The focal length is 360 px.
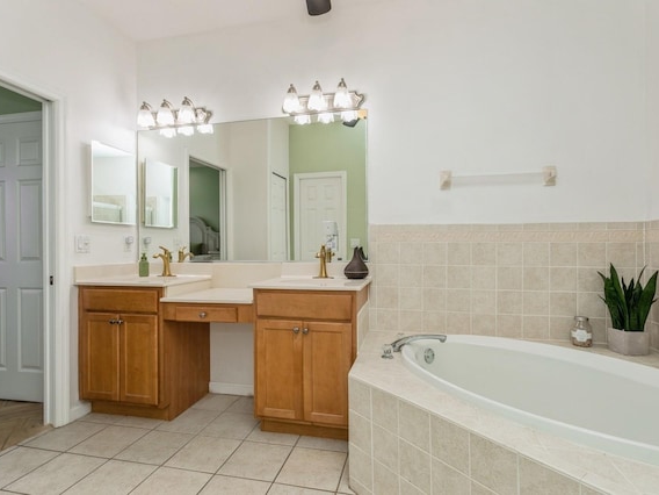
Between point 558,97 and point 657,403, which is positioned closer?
point 657,403

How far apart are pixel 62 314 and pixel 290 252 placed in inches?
57.5

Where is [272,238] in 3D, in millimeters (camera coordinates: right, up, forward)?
(-413, 64, 2605)

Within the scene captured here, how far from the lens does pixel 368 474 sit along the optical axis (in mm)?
1514

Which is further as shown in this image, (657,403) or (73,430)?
(73,430)

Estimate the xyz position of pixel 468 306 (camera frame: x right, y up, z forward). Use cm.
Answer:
(88, -37, 227)

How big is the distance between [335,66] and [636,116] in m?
1.86

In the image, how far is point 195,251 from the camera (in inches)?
109

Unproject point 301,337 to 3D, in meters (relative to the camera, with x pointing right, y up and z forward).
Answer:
(-0.16, -0.50, 2.01)

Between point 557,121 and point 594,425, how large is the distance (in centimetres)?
167

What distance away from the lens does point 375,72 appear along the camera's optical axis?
242cm

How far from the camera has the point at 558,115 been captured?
84.3 inches

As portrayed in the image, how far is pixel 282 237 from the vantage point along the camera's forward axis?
2.58 metres

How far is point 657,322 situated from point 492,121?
145 cm

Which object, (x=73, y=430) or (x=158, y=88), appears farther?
(x=158, y=88)

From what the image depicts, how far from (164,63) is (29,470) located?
273 cm

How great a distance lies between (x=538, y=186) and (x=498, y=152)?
12.5 inches

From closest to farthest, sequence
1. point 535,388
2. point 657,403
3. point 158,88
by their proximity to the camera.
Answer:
point 657,403 → point 535,388 → point 158,88

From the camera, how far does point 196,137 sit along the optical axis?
9.05 feet

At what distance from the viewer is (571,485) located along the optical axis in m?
0.86

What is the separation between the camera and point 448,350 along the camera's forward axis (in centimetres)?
204

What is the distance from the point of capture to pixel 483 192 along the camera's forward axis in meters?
2.25

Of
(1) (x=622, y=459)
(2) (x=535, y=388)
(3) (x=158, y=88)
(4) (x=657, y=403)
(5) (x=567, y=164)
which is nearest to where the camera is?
(1) (x=622, y=459)
